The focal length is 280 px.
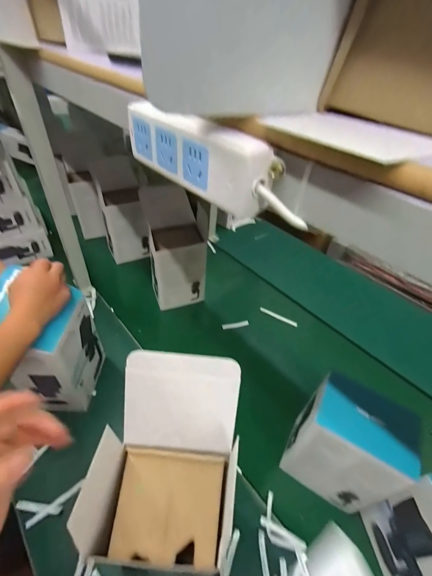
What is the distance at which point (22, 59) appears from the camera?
1.551ft

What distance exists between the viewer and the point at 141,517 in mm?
331

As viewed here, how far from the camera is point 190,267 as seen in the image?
0.813 metres

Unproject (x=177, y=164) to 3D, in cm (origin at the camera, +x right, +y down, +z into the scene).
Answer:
(-3.3, -10.8, 24.3)

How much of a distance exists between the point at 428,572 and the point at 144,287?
3.208 ft

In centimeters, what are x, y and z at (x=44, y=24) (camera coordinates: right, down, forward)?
(-39.0, -60.2, 63.0)

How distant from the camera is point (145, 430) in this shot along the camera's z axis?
0.361 metres

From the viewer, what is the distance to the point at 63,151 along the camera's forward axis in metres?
1.202

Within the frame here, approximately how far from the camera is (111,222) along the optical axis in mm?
961

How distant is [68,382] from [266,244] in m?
0.886

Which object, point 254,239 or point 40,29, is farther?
point 254,239

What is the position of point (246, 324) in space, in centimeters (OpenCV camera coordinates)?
(9.5, 11.4, 87.3)

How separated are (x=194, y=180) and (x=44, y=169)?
1365mm

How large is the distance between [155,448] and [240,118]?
39.6 centimetres

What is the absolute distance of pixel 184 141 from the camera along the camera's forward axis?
0.730 feet

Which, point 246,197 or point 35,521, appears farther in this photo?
point 35,521

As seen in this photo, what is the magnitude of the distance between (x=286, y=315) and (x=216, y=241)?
482mm

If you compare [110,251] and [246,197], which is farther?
[110,251]

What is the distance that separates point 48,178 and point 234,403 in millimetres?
1435

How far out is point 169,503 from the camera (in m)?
0.342

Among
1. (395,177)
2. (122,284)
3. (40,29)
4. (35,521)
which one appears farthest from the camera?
(122,284)

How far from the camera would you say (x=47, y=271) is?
490mm

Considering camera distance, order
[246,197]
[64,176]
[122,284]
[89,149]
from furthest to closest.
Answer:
1. [64,176]
2. [89,149]
3. [122,284]
4. [246,197]
